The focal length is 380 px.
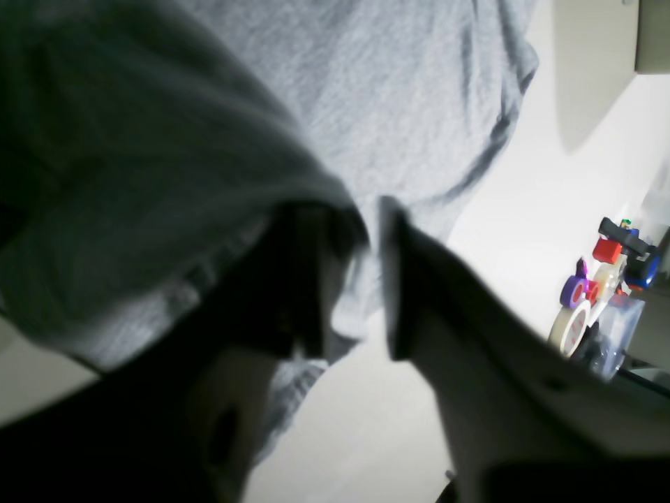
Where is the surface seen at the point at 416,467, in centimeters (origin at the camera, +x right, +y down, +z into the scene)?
(9.1, 24.1, 42.1)

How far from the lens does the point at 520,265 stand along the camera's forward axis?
46.1cm

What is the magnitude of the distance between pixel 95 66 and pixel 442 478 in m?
0.55

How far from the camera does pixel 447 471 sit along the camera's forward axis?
1.576ft

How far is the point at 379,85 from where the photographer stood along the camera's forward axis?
0.761ft

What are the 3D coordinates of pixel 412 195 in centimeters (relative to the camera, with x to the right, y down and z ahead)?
(5.9, -4.2, 28.5)

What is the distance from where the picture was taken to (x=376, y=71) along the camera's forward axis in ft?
0.74

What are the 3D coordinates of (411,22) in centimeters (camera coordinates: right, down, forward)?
(4.7, -14.2, 23.4)

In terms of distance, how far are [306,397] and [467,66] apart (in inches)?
10.60

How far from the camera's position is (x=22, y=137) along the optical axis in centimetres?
12.6

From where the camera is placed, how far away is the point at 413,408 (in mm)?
378

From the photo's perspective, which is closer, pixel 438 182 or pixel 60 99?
pixel 60 99

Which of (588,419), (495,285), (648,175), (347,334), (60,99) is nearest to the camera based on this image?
(588,419)

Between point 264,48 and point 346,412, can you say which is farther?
point 346,412

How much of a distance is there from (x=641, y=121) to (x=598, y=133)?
210 millimetres

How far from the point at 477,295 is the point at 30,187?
145mm

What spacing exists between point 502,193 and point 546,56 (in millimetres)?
135

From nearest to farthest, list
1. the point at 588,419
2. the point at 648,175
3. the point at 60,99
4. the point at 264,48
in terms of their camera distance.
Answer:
the point at 588,419, the point at 60,99, the point at 264,48, the point at 648,175

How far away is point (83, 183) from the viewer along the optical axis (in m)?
0.13

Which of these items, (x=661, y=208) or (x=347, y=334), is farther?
(x=661, y=208)

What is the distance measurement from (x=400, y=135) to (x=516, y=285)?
1.009 ft

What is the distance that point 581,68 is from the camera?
0.42 m

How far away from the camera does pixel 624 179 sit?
67.0 cm
